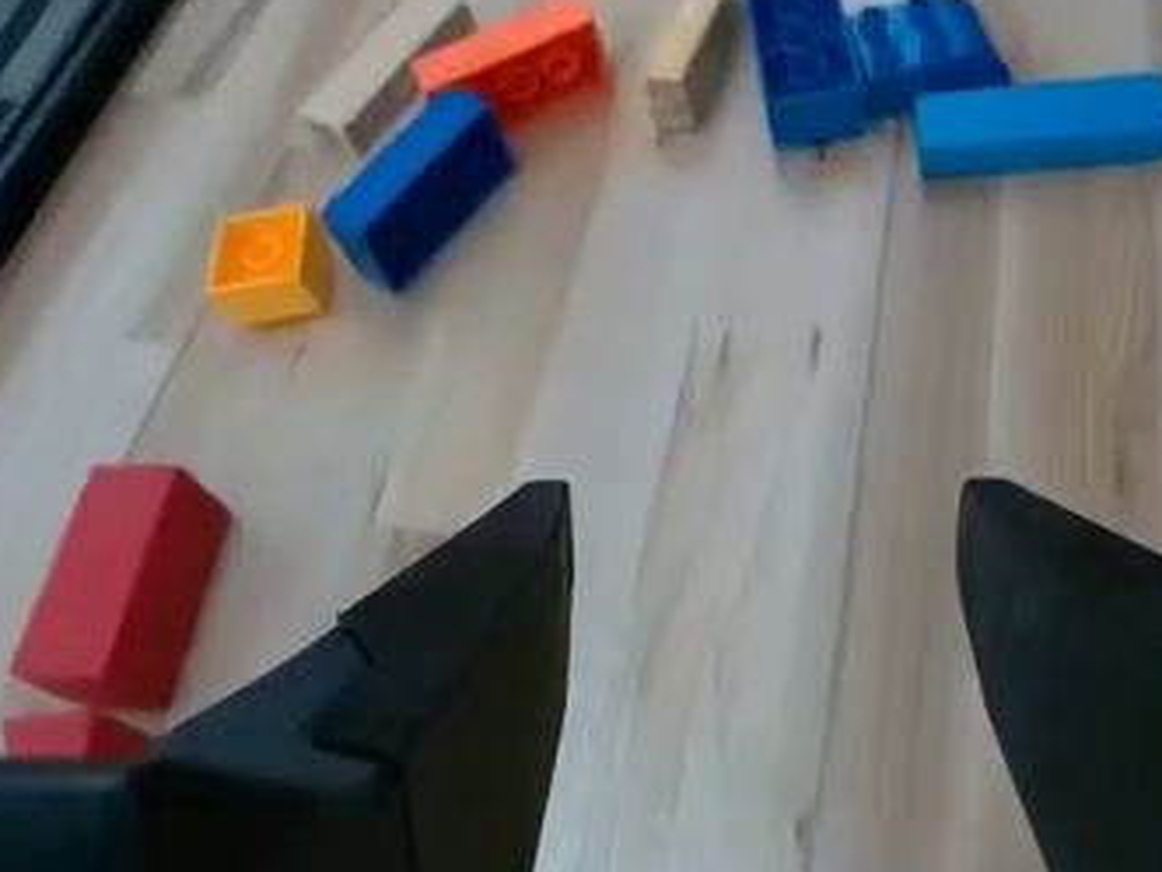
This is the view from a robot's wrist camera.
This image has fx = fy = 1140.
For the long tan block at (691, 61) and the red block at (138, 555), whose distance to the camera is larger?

the long tan block

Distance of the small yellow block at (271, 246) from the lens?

~372 mm

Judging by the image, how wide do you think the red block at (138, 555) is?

~40 mm

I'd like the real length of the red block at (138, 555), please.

~65 mm

